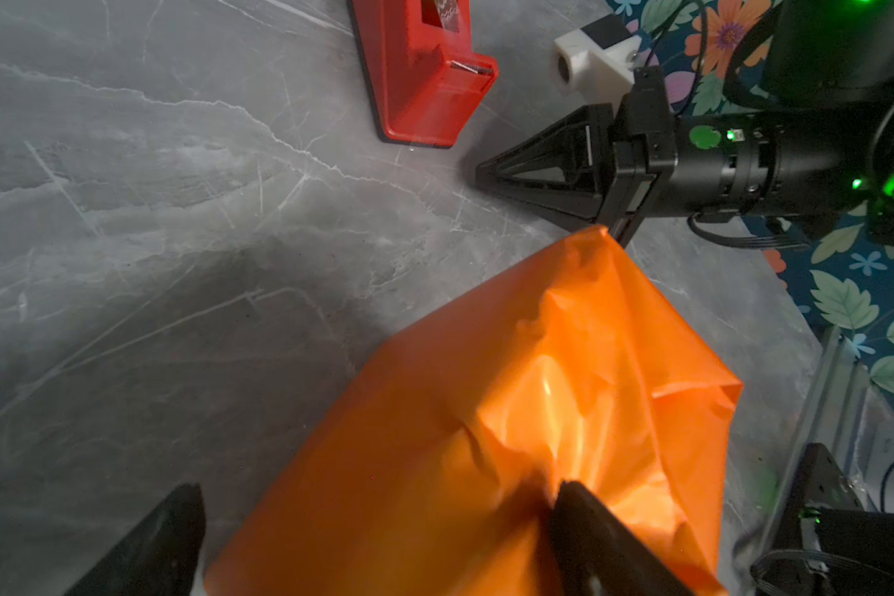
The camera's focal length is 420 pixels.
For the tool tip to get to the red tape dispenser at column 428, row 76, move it 24 mm to the right, 70 mm up and 201 mm forward.
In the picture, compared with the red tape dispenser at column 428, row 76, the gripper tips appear lower.
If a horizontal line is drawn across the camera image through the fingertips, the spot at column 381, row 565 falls below it.
